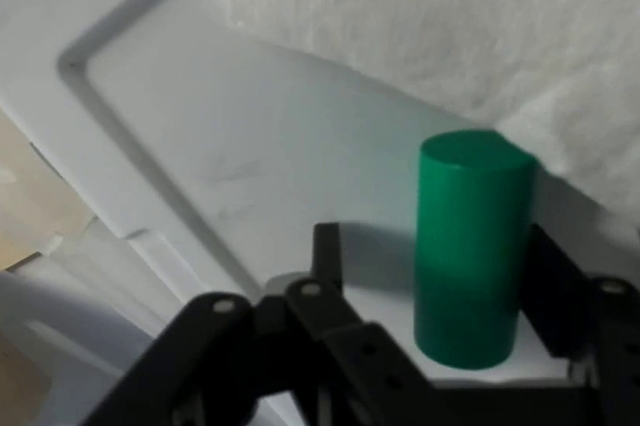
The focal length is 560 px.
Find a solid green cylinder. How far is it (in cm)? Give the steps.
Pixel: (476, 247)
Edge pixels: (414, 246), (526, 252)
Size in the image = √((526 - 414)² + (252 - 246)²) = 112 px
True size ≈ 2.8 cm
Depth = focal length · true size / size in the image = 560 · 2.8 / 112 = 14.0 cm
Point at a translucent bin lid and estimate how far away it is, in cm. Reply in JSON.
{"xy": [199, 141], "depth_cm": 15.4}
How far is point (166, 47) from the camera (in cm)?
14.1
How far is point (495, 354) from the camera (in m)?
0.152
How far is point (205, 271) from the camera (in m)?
0.172
